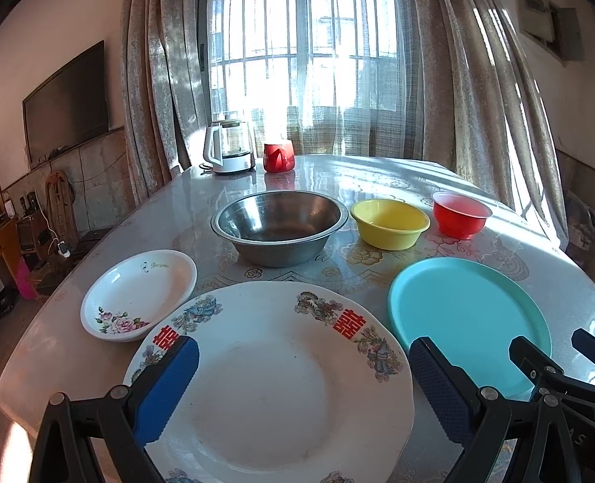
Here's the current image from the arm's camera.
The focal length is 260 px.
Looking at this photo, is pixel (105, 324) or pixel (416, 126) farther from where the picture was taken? pixel (416, 126)
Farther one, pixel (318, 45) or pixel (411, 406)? pixel (318, 45)
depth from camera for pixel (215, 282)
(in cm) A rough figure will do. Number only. 29
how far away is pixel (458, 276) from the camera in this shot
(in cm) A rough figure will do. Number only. 27
